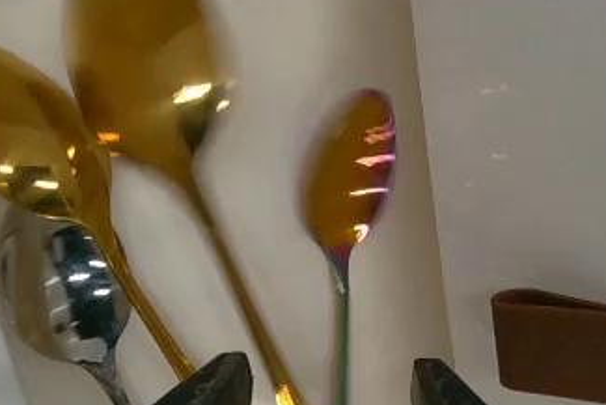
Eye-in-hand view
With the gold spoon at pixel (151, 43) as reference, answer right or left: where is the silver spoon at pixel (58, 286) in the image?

left

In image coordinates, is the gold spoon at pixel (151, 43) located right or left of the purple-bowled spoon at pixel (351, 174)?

left

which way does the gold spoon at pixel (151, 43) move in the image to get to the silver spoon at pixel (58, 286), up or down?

down

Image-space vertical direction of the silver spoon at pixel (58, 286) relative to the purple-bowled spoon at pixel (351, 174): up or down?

down

